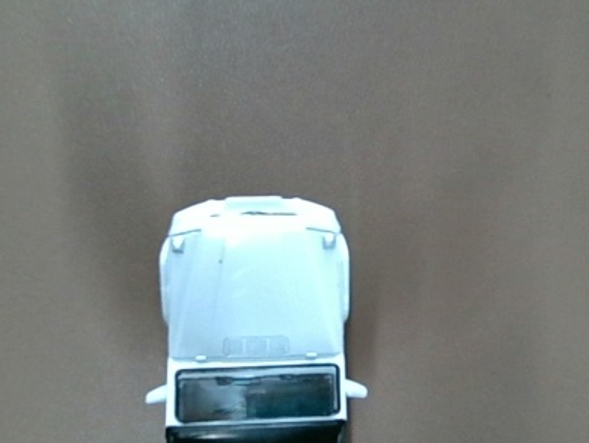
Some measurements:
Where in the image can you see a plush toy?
Plush toy not visible.

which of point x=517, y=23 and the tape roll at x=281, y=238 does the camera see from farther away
Tape roll not found.

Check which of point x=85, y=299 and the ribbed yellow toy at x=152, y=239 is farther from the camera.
Not in this picture.

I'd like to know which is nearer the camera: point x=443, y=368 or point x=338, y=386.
Point x=338, y=386.

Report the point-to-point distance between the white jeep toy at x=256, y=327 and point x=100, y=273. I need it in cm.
5.8 cm.

